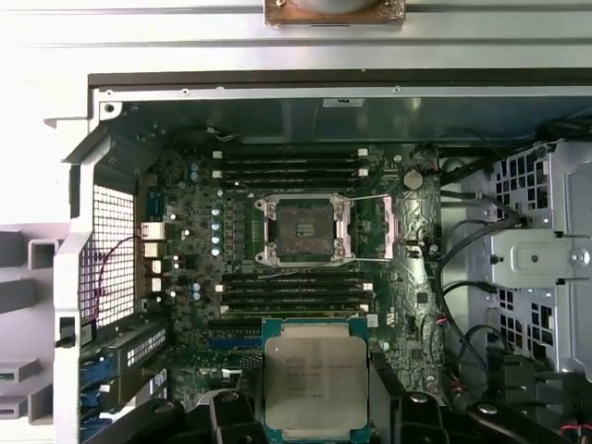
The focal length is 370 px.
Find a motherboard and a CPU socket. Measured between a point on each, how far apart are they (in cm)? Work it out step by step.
Motherboard: pixel (284, 231), depth ≈ 38.1 cm
CPU socket: pixel (305, 230), depth ≈ 38.1 cm
Offset across the image ≈ 2.2 cm
Depth offset = 38.1 - 38.1 = 0.0 cm
Distance = √(offset across the image² + depth offset²) = √(2.2² + 0.0²) = 2.2 cm
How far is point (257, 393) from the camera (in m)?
0.127
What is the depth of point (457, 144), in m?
0.395
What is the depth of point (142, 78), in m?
0.237
